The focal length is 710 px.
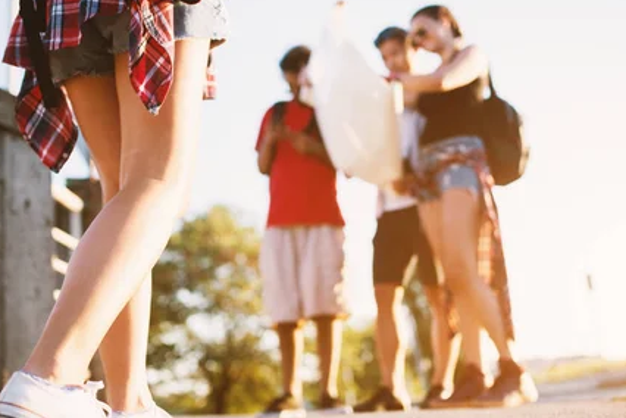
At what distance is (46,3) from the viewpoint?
1700 millimetres

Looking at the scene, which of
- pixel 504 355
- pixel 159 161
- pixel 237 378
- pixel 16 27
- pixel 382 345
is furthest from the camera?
pixel 237 378

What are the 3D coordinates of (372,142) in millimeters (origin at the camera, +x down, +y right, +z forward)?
(-403, 359, 4302)

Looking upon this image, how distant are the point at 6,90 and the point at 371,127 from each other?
2.09m

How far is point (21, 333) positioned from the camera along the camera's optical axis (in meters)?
3.81

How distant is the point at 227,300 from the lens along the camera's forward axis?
32.7 metres

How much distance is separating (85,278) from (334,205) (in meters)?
3.36

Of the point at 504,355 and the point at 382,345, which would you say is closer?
the point at 504,355

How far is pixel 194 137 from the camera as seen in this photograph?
160 centimetres

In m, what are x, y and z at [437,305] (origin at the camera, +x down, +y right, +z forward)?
(0.62, 0.80, 4.56)

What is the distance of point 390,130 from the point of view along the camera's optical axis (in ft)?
14.2

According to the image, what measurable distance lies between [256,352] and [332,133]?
2838cm

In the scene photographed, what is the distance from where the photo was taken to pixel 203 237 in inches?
1330

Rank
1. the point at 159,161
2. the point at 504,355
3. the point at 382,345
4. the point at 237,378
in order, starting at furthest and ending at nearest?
1. the point at 237,378
2. the point at 382,345
3. the point at 504,355
4. the point at 159,161

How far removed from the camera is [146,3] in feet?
5.02

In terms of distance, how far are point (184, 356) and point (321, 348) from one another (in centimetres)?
2909

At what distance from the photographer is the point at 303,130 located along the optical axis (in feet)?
15.3

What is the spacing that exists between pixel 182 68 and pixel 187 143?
17cm

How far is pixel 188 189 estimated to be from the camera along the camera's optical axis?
5.54 feet

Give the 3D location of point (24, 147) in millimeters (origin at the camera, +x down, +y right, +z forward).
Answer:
(-348, -1650, 4062)

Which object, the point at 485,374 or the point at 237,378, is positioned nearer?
the point at 485,374

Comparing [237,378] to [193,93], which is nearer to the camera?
[193,93]

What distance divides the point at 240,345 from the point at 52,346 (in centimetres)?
3131
